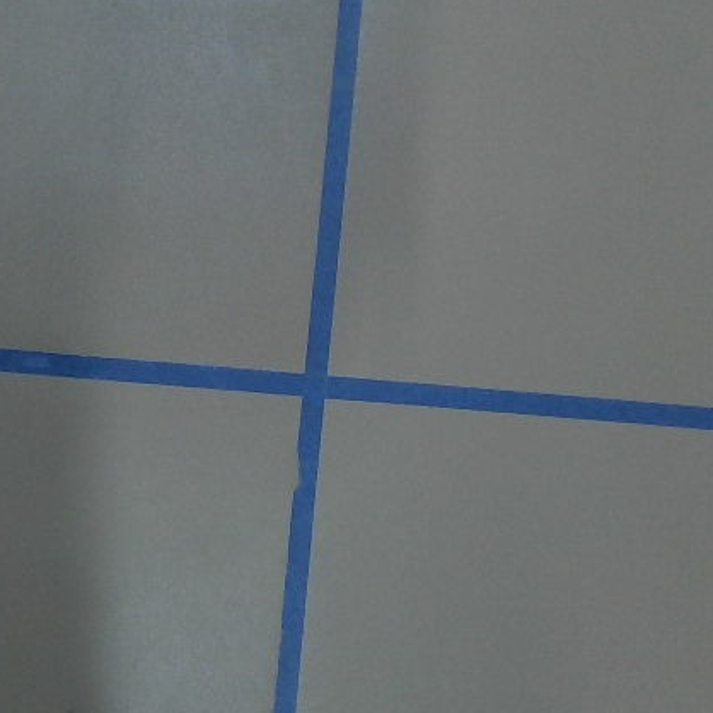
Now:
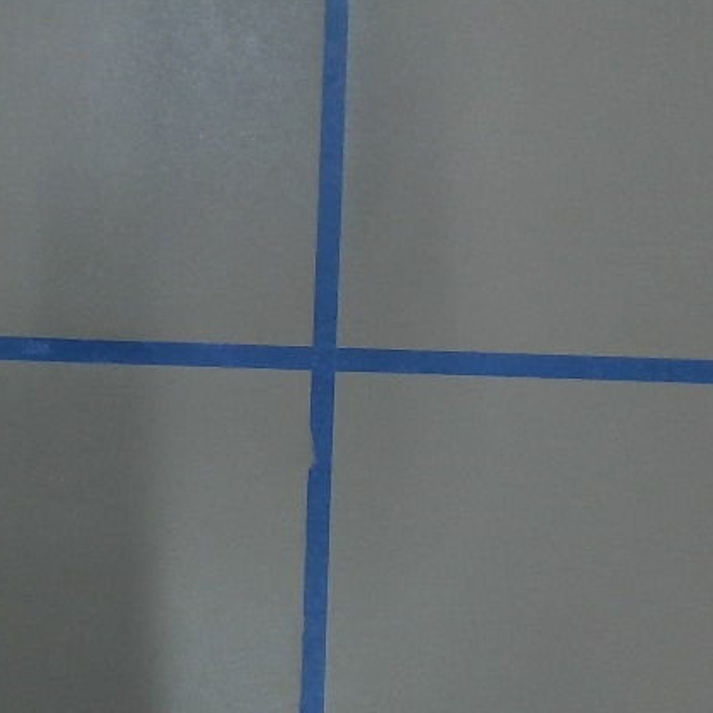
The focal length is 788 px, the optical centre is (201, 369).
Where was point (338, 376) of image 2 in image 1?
[328, 403]
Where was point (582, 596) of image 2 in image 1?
[542, 620]
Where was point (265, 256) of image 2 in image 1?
[263, 283]
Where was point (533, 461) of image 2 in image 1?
[505, 493]
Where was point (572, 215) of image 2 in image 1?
[559, 260]
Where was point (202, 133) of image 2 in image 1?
[207, 158]
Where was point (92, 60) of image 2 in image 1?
[102, 77]
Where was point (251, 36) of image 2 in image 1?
[261, 63]
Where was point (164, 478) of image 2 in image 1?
[154, 494]
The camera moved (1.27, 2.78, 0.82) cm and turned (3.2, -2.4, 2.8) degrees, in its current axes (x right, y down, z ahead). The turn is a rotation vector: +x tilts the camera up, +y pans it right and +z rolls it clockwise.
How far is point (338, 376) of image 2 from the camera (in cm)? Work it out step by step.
Match in image 1: (328, 403)
Lens distortion: small
Without the rotation = (328, 403) rotated by (-3.2, 2.4, -2.8) degrees = (365, 441)
Shift in y = 441 - 376 = 65 px
Pixels from centre = 441 - 369 = 72 px
Depth = (focal length * move down - pixels from centre * move ahead) / shift = (788 * 2.78 - 72 * 0.82) / 65 = (2190.64 - 59.04) / 65 = 2131.6 / 65 = 32.8 cm
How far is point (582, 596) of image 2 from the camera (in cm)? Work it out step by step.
Match in image 1: (542, 620)
Lens distortion: small
Without the rotation = (542, 620) rotated by (-3.2, 2.4, -2.8) degrees = (603, 656)
Shift in y = 656 - 596 = 60 px
Pixels from centre = 656 - 369 = 287 px
Depth = (focal length * move down - pixels from centre * move ahead) / shift = (788 * 2.78 - 287 * 0.82) / 60 = (2190.64 - 235.34) / 60 = 1955.3 / 60 = 32.6 cm
